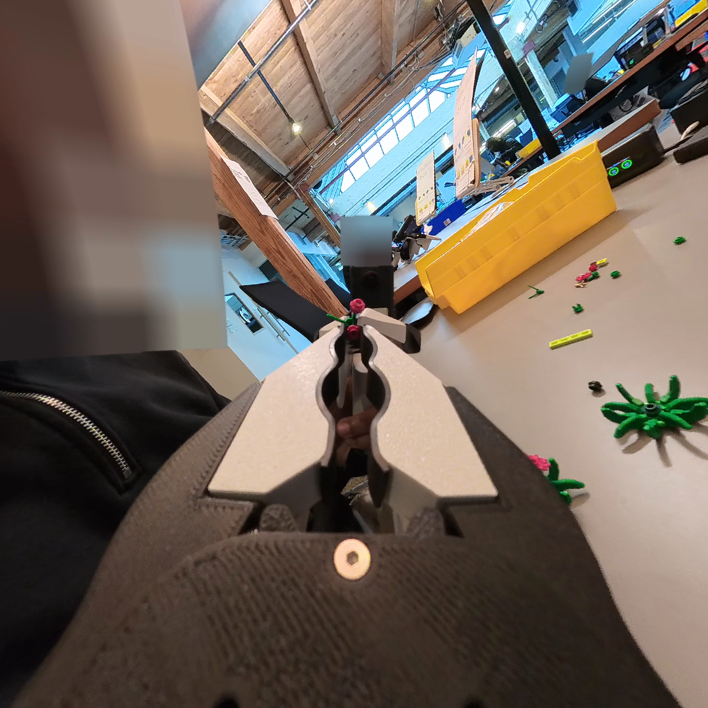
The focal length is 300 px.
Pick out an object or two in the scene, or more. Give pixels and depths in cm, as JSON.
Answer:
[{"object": "lime strip", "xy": [571, 340], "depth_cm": 25.9}, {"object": "yellow bin", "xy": [516, 229], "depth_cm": 45.3}]

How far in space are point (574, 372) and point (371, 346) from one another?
0.199 metres

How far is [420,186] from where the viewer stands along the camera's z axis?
2.505 meters

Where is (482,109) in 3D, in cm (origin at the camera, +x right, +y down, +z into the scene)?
(211.2, -403.2, 489.6)

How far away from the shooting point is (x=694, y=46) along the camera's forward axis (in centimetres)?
213.1

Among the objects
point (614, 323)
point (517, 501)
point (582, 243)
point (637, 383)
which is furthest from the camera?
point (582, 243)

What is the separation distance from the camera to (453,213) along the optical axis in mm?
1967

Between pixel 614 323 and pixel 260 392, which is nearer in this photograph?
pixel 260 392

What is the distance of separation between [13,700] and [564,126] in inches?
132.63

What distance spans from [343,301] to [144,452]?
2.241 metres

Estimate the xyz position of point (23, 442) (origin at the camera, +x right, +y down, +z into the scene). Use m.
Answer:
(-0.193, 0.052, 0.173)

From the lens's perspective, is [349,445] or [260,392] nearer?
[260,392]

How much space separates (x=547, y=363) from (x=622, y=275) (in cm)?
13.4

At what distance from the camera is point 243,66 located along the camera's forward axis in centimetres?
334.3

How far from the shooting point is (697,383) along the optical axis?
0.163 metres

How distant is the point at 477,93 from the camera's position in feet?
16.332

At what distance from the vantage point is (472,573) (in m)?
0.048

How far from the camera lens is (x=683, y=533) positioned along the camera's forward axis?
0.392ft
